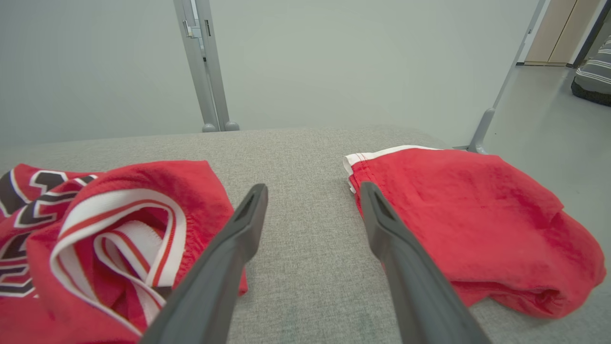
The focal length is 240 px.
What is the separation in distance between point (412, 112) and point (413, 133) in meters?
0.447

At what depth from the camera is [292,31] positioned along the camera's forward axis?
21.96 inches

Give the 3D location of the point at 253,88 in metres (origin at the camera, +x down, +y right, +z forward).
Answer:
(-0.226, -0.135, 0.626)

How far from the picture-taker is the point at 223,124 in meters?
0.671

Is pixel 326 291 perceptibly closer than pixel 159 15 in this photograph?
Yes

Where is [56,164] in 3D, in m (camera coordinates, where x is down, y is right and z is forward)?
(-0.011, -0.308, 0.278)

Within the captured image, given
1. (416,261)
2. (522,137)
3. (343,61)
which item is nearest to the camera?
(416,261)

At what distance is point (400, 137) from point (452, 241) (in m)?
0.237

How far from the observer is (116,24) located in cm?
48.2

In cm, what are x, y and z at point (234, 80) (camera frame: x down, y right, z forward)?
(-23.7, -18.0, 60.4)

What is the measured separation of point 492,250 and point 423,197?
59 mm

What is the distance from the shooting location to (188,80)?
579 millimetres

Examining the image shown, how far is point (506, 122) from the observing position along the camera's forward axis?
1.509m

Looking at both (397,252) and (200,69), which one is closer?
(397,252)

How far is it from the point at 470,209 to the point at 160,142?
0.381 meters

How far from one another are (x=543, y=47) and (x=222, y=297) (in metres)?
4.107

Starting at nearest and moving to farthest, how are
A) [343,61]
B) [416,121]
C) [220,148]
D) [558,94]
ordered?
[220,148], [343,61], [416,121], [558,94]

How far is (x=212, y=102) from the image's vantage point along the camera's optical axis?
2.051ft

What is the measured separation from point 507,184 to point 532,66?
3.940 metres

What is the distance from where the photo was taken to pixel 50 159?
291 mm

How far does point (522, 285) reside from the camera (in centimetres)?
14.5

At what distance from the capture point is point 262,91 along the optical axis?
635 millimetres

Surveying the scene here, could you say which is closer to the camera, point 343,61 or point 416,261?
point 416,261
